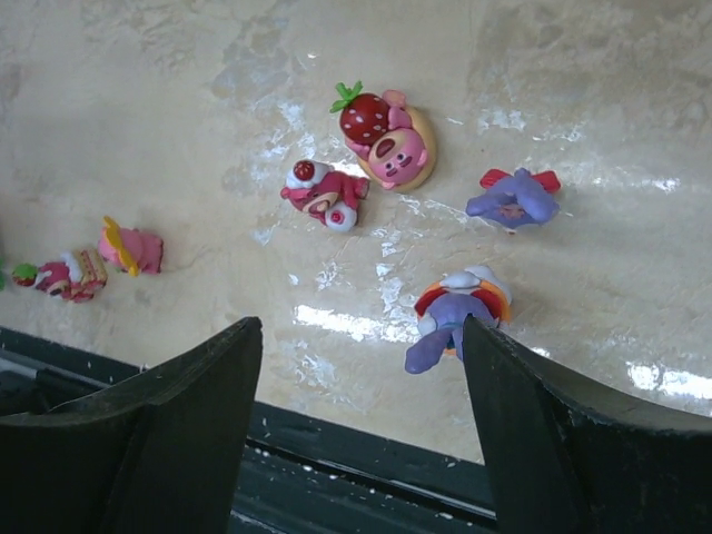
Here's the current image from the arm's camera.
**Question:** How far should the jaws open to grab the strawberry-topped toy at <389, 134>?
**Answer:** 1.9 inches

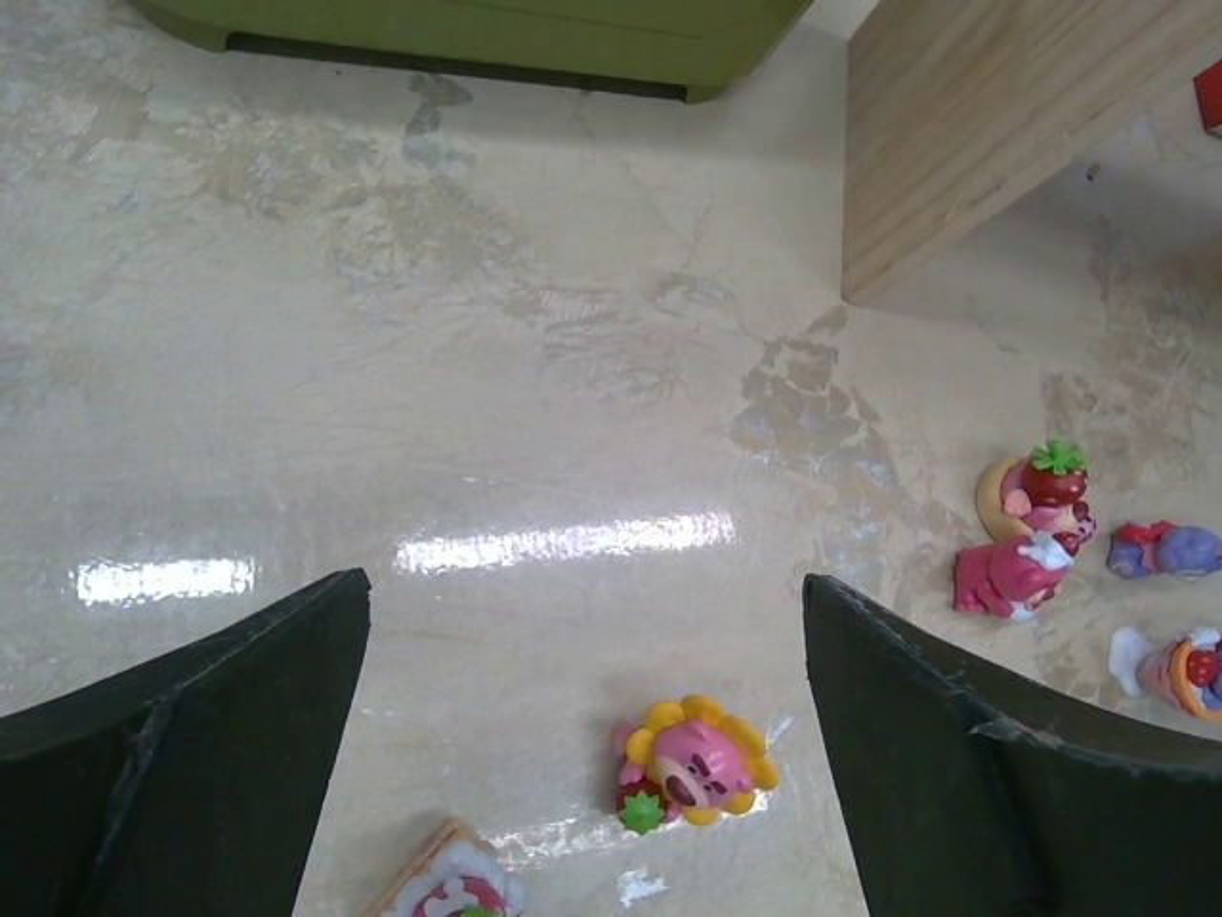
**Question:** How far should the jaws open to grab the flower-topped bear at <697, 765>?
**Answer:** 2.3 inches

